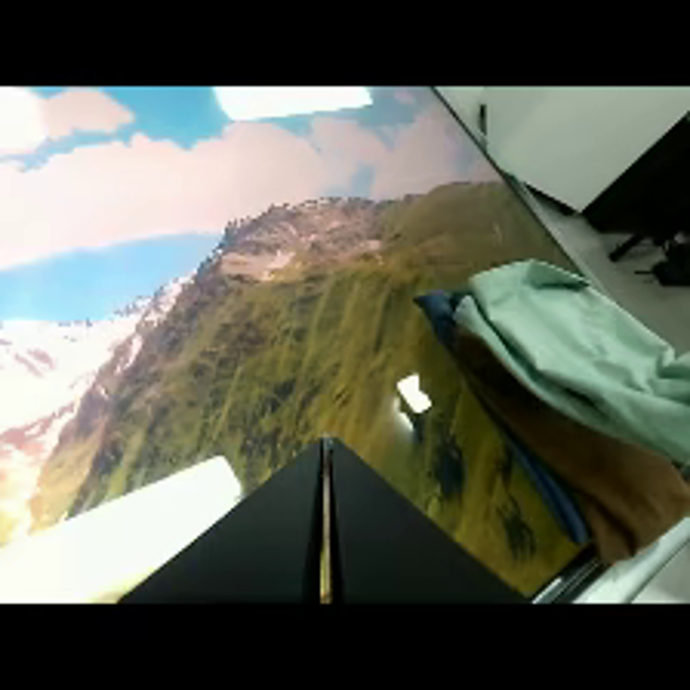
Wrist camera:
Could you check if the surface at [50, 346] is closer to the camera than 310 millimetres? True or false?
False
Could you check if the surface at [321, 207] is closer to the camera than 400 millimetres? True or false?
False
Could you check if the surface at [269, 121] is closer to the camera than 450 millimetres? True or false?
False
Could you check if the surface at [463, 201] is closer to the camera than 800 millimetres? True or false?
False
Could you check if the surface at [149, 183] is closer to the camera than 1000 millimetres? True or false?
True
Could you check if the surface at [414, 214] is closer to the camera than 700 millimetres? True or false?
False
